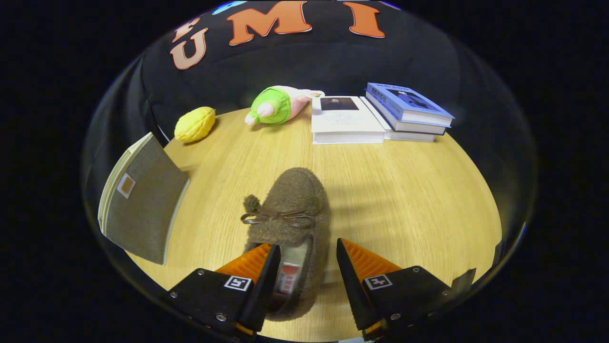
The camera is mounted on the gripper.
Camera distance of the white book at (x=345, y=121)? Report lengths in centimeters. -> approximately 33.9 centimeters
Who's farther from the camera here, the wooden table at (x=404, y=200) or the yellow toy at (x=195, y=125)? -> the yellow toy
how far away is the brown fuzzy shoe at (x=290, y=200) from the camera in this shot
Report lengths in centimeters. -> approximately 17.2 centimeters
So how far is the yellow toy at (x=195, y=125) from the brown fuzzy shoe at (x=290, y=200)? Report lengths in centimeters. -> approximately 47.8 centimeters
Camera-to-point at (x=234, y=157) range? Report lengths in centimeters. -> approximately 35.4 centimeters
